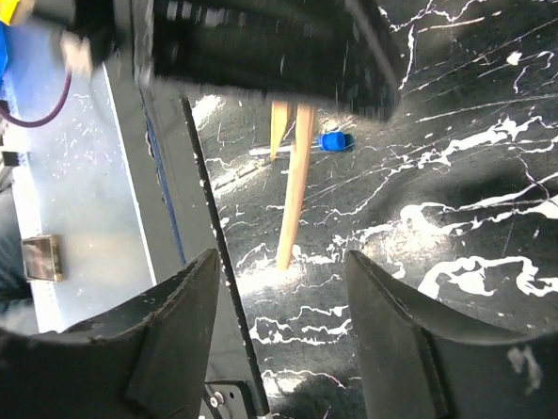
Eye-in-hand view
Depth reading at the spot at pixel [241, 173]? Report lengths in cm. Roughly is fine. Depth: 33 cm.
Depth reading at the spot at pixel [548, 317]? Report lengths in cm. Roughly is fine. Depth: 19 cm.
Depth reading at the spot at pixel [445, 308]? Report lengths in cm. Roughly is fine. Depth: 9 cm.
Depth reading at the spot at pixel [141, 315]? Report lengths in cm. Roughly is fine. Depth: 8 cm.
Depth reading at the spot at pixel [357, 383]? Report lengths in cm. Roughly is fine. Depth: 27 cm.
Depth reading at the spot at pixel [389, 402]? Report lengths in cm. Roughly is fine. Depth: 9 cm.
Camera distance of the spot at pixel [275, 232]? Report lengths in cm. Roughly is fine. 31 cm or so.
